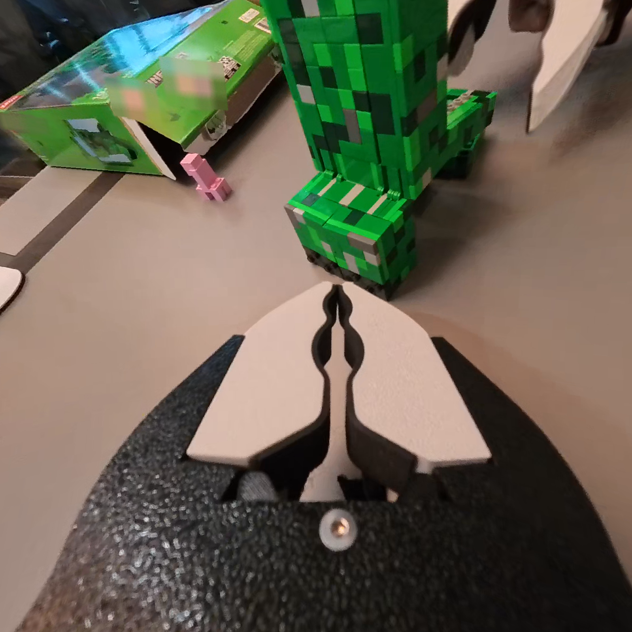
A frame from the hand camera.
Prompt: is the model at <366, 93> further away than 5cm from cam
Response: Yep.

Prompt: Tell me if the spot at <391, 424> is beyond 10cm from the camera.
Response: Nope.

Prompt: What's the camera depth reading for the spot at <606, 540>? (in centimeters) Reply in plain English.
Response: In camera coordinates, the spot at <606, 540> has a depth of 5.0cm.

